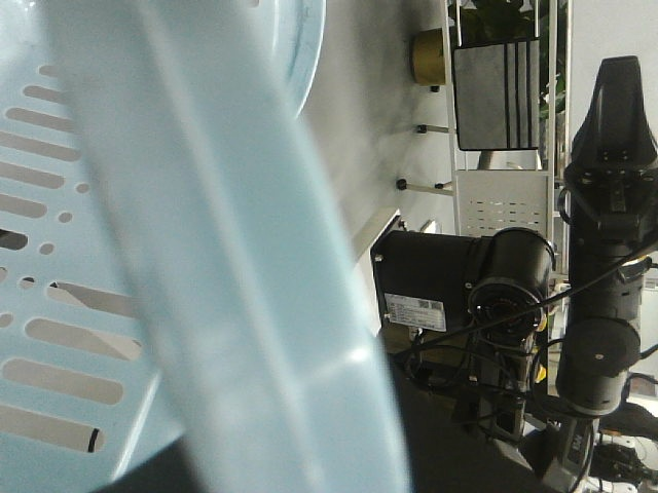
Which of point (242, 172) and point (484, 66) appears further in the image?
point (484, 66)

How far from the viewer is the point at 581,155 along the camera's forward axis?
0.359 m

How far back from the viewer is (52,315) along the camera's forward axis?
0.726 feet

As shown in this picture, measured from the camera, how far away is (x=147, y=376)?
0.211 m

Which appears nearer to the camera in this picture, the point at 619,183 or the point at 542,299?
the point at 619,183

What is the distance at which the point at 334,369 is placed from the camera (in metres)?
0.059

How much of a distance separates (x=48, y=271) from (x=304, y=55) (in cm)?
19.8

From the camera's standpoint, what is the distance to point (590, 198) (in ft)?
1.148

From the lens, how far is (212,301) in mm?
63

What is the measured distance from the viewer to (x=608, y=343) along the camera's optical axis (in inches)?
15.45

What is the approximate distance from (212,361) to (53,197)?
213 mm

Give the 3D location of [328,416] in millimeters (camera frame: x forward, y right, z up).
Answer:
(63, 1, -24)

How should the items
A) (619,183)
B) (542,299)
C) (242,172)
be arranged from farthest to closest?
(542,299) > (619,183) > (242,172)

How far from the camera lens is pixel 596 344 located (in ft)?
1.301

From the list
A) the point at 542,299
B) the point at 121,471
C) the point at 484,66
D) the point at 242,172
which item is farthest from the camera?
the point at 484,66

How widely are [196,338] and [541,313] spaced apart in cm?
39.8

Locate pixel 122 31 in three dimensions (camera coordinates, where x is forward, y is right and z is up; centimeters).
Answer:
(6.5, -2.5, 2.5)

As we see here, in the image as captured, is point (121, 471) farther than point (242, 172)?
Yes

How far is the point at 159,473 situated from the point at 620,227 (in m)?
0.364

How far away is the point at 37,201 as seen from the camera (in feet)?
0.824

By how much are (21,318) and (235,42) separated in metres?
0.204

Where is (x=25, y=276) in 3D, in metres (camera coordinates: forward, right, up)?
(0.228, -0.130, -0.022)

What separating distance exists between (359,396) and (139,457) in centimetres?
17.4
